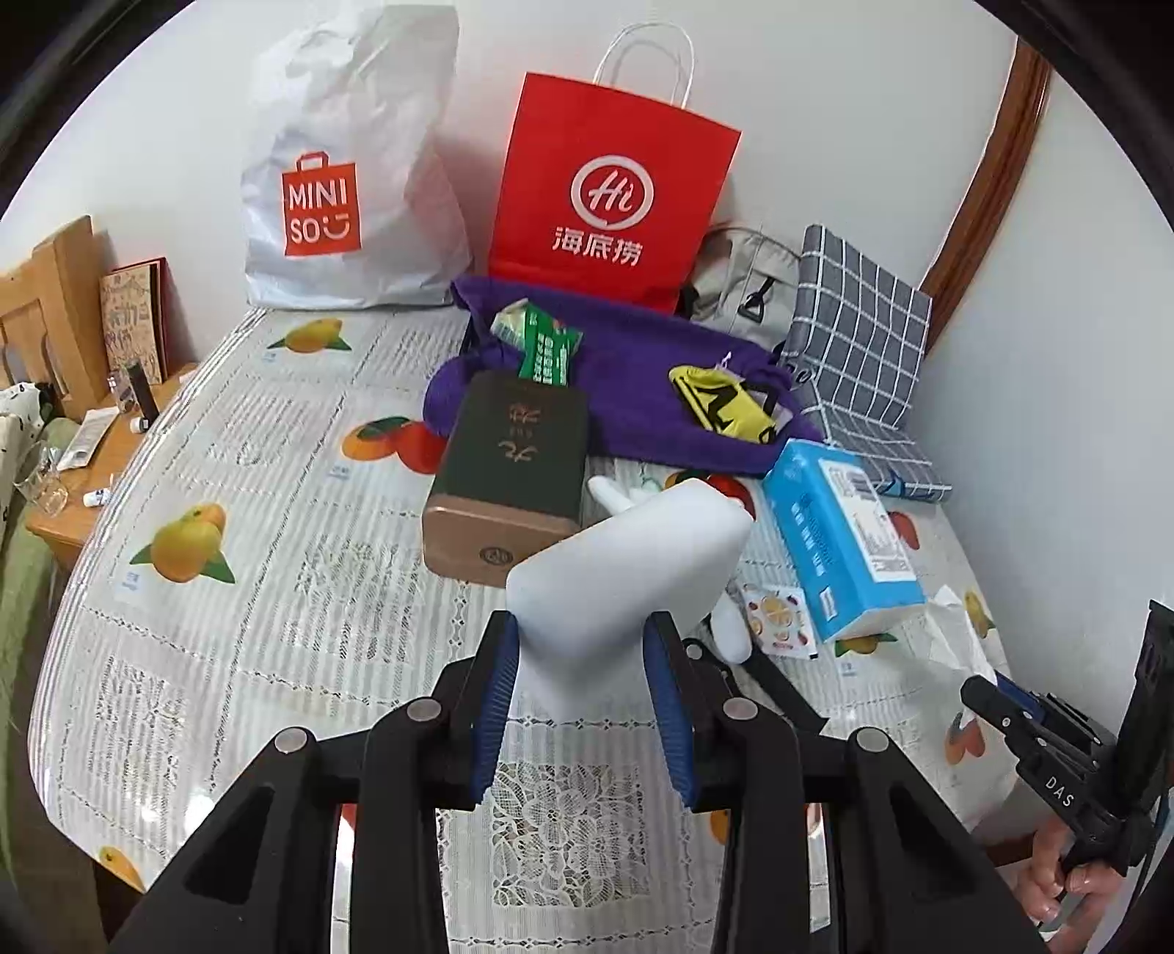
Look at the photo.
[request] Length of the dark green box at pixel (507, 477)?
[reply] About 12.9 centimeters.
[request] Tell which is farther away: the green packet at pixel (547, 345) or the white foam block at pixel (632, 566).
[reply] The green packet.
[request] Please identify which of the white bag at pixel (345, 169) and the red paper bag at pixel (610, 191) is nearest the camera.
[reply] The white bag.
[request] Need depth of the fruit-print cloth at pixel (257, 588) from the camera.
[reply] About 21.2 centimeters.
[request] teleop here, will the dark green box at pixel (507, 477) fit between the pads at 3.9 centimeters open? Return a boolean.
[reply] False
